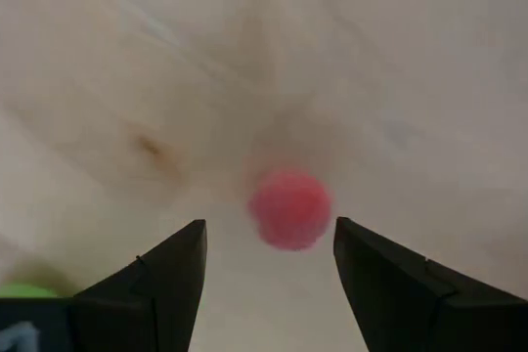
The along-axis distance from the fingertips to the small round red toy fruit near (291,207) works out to 3.2 cm.
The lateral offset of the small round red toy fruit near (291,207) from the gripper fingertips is 1.3 cm right.
